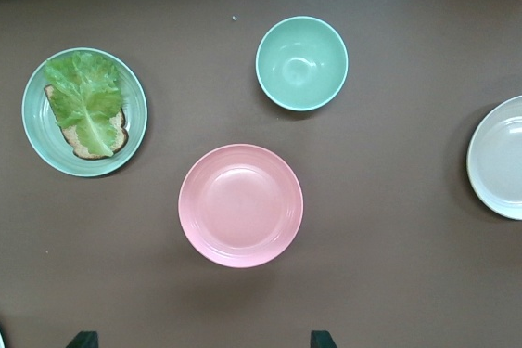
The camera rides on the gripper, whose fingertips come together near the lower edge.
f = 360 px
how much do i slide the jaws over and up or down so they're lined up on the pink plate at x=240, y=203
(in inches) Return JSON. Positive means right and down.
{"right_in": 1.2, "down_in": -1.0}
How far ahead of the fingertips is the pink plate, measured along the gripper's pointing direction in inches? Return JSON.
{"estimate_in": 16.8}
